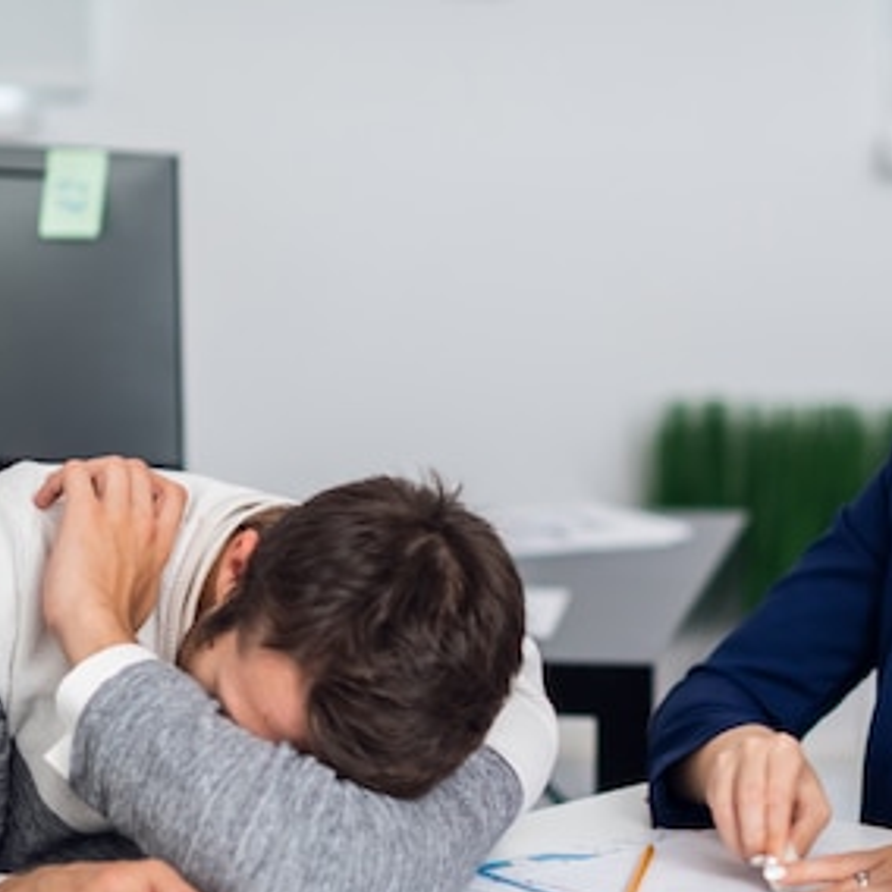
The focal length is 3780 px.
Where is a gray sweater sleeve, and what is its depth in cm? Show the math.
Pixel: (277, 818)
Edges: (73, 749), (469, 877)
Apparent span = sqrt((469 - 73)^2 + (877 - 749)^2) = 416 px
True span: about 26.8 cm
Distance = focal length * true span / apparent span = 3780 * 26.8 / 416 = 243.5 cm
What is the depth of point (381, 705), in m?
2.436
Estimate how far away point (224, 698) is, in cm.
249.6
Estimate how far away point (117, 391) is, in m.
3.195
